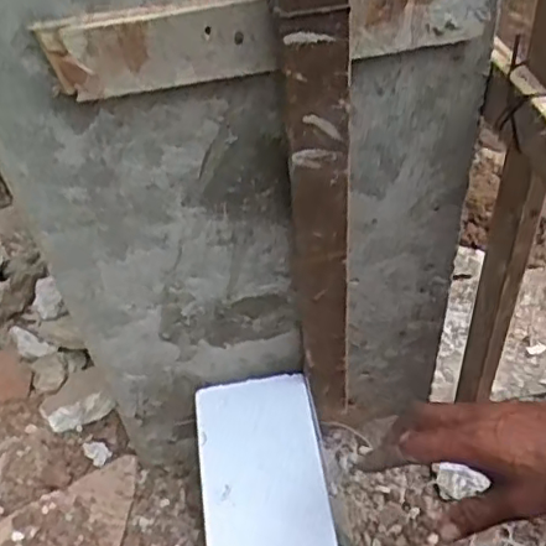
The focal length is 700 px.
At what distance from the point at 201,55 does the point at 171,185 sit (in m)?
0.105

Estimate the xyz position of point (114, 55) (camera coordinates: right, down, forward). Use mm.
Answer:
(-85, -118, 384)

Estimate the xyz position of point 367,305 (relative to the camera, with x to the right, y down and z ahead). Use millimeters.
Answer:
(81, 28, 605)

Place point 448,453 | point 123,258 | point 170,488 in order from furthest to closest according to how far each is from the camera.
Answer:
point 170,488, point 123,258, point 448,453

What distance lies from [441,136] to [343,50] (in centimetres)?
12.5

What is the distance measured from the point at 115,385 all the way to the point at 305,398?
0.171 m

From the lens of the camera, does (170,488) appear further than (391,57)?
Yes

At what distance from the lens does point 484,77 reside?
1.465ft

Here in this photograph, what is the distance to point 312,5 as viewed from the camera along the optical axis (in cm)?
36.5

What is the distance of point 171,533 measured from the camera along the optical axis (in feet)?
2.367

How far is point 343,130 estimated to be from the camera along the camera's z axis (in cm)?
42.2

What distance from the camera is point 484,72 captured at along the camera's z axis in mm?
443

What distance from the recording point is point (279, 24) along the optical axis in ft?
1.199

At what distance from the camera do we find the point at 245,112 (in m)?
0.436

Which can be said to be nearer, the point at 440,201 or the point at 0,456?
the point at 440,201

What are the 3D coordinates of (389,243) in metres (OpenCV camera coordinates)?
(0.092, -0.023, 0.550)

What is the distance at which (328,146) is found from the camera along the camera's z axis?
428 mm

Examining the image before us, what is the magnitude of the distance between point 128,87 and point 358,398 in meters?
0.431

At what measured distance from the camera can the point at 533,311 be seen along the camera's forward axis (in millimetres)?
867

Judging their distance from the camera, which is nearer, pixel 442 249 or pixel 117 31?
pixel 117 31

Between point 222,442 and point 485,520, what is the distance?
22.6cm

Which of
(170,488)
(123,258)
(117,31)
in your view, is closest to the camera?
(117,31)

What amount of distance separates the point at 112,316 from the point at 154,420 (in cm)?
16.1
